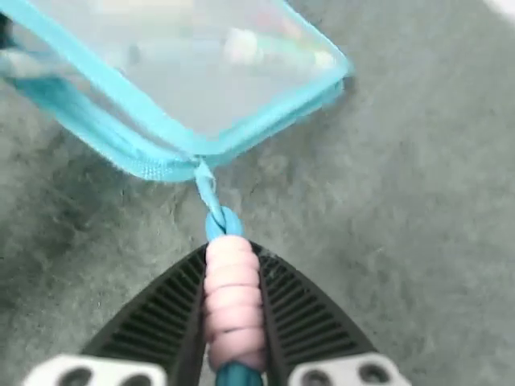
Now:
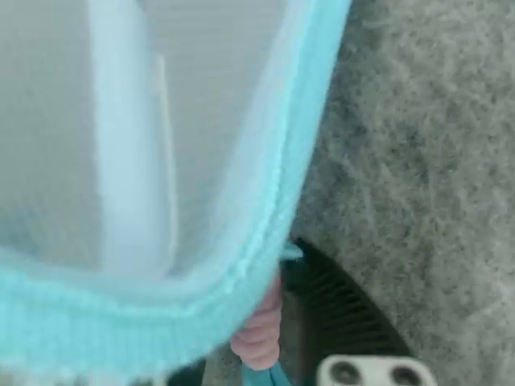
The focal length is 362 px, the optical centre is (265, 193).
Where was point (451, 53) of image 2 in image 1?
[357, 136]
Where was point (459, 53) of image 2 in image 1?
[361, 135]
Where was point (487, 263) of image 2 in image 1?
[382, 229]
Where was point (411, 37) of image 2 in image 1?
[338, 129]
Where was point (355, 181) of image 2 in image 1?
[317, 190]
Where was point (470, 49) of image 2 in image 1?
[366, 134]
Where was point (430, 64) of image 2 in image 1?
[347, 140]
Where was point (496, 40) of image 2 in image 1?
[378, 129]
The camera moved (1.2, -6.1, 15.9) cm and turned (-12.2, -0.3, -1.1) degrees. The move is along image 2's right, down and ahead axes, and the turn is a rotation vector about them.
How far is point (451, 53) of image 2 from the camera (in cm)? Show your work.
In image 1: (357, 136)
Lens distortion: small
Corrected for the turn = (357, 136) rotated by (12.2, 0.3, 1.1) degrees = (366, 55)
Shift in x = 366 − 451 = -85 px
Pixels from centre = 366 − 265 = 101 px
Depth = (focal length × move right − pixels from centre × move ahead) ÷ shift = (362 × 1.2 − 101 × 15.9) ÷ (-85) = (434.4 − 1605.9) ÷ (-85) = -1171.5 ÷ (-85) = 13.8 cm
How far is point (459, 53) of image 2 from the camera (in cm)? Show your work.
In image 1: (361, 135)
Lens distortion: small
Corrected for the turn = (361, 135) rotated by (12.2, 0.3, 1.1) degrees = (371, 54)
Shift in x = 371 − 459 = -88 px
Pixels from centre = 371 − 265 = 106 px
Depth = (focal length × move right − pixels from centre × move ahead) ÷ shift = (362 × 1.2 − 106 × 15.9) ÷ (-88) = (434.4 − 1685.4) ÷ (-88) = -1251 ÷ (-88) = 14.2 cm
